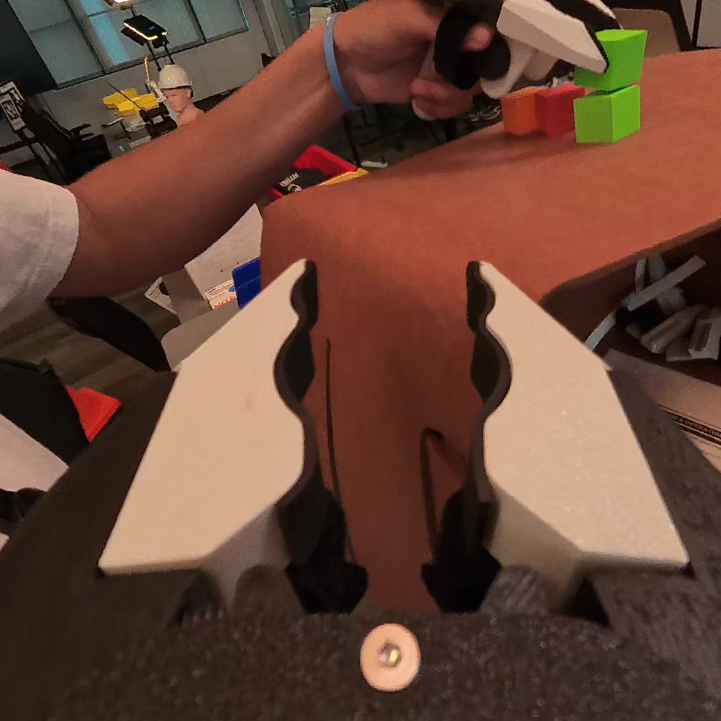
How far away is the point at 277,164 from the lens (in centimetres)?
40.6

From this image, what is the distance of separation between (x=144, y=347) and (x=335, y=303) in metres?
1.236

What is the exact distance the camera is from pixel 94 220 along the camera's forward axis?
0.408 meters

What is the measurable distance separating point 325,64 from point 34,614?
1.266 feet

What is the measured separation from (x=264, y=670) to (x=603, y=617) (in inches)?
1.51

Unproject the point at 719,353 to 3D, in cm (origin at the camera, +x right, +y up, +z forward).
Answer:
(36.2, 1.0, 46.9)

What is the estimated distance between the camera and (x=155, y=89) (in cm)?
452.8

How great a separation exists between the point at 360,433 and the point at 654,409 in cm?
18.4

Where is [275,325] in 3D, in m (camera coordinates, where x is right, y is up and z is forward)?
(-0.017, 0.008, 0.107)

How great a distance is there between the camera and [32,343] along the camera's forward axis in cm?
317.6

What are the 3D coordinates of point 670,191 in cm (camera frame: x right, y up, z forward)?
(12.5, 6.9, 18.3)

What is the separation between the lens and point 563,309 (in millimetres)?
536

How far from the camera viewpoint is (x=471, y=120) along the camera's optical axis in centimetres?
371.0

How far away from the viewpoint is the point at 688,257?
19.99 inches

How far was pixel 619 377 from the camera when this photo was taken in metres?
0.088

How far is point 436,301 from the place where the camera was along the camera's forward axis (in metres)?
0.175
